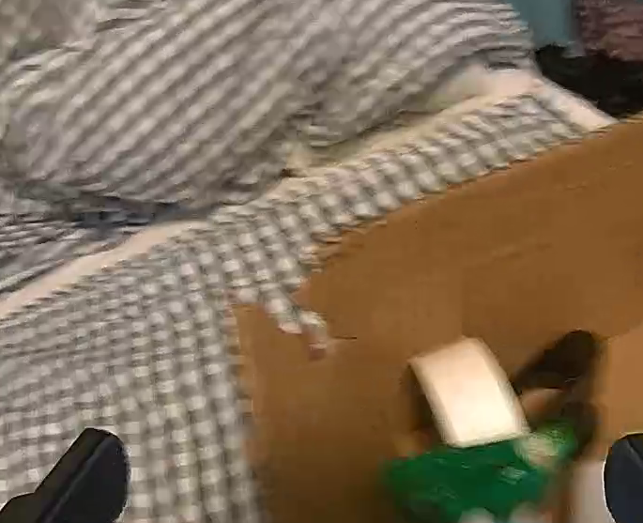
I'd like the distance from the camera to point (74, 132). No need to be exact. Looks like 17 in.
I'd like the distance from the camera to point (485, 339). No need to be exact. Looks like 12 in.
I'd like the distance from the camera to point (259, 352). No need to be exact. Looks like 9 in.
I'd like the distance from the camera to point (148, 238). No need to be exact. Looks like 22 in.
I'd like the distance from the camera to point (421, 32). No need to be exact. Looks like 19 in.
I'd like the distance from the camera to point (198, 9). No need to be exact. Looks like 17 in.
